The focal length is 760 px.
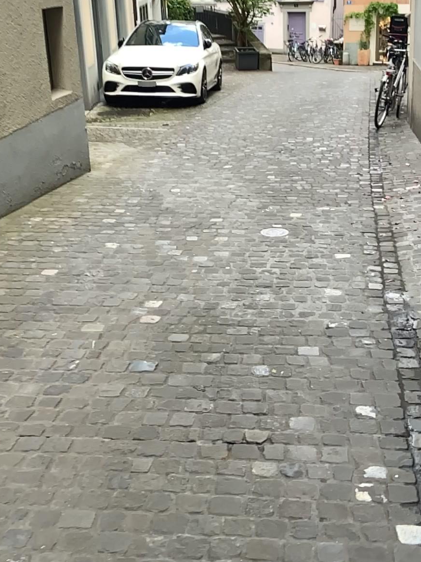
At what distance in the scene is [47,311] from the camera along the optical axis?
12.8 ft

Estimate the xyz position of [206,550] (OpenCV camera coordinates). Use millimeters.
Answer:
(-8, 753, 2230)

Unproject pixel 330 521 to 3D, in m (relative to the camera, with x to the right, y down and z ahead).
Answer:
(0.36, 0.71, 2.33)

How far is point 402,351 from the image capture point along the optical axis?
133 inches

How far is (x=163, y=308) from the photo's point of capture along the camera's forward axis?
3.92 metres

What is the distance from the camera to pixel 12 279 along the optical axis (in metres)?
4.34

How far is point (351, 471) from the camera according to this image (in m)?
2.56

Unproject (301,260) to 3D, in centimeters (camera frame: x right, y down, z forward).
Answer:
(54, -12, 454)

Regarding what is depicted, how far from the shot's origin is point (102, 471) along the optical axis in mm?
2605

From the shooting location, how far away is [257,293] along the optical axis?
4.07 meters

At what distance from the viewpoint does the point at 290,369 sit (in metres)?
3.26

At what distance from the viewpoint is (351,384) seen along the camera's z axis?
3.12m

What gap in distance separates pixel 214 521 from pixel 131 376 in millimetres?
1005
